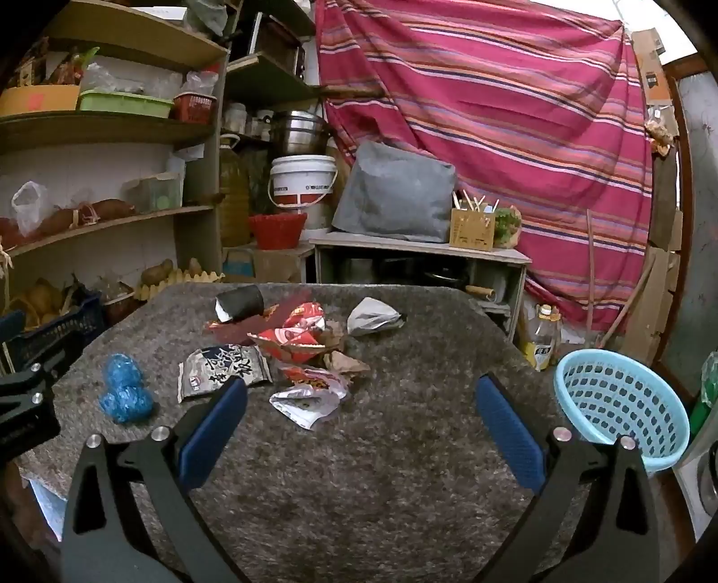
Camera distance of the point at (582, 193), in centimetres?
96.9 cm
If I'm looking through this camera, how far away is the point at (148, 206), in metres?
0.649 m
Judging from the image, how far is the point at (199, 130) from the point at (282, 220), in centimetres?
47.7 cm
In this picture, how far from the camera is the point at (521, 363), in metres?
0.320 m
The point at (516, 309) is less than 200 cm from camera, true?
yes
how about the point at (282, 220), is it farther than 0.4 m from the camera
yes
